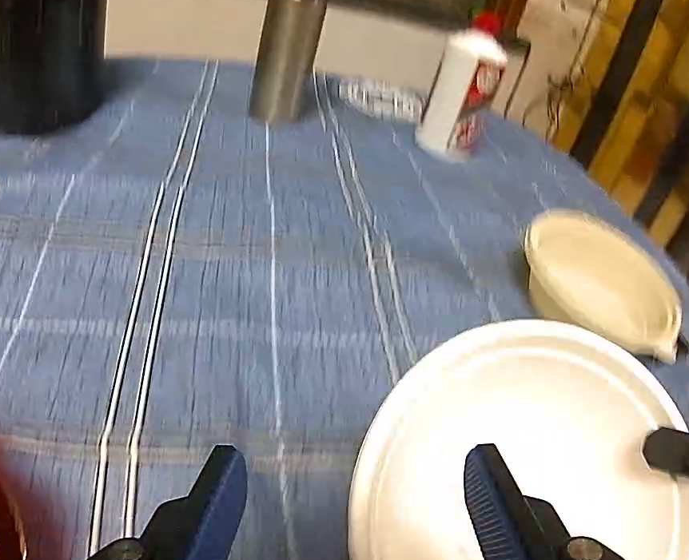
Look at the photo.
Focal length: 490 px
the depth at point <320, 126>?
a) 0.560 m
b) 0.816 m
=> a) 0.560 m
the depth at point <375, 160>?
a) 0.516 m
b) 1.056 m
c) 2.163 m
=> a) 0.516 m
the depth at point <657, 241>?
a) 3.123 m
b) 1.502 m
=> b) 1.502 m
the depth at point <52, 280>?
a) 0.631 m
b) 0.178 m
c) 0.271 m
d) 0.414 m
=> c) 0.271 m
the depth at point <135, 389>?
a) 0.488 m
b) 1.030 m
c) 2.172 m
d) 0.231 m
=> d) 0.231 m
the depth at point <300, 199>?
a) 0.638 m
b) 0.409 m
=> b) 0.409 m
Please estimate how far point <52, 280> lies from point <300, 199>.
a) 0.103 m
b) 0.211 m
c) 0.072 m
d) 0.147 m
=> b) 0.211 m
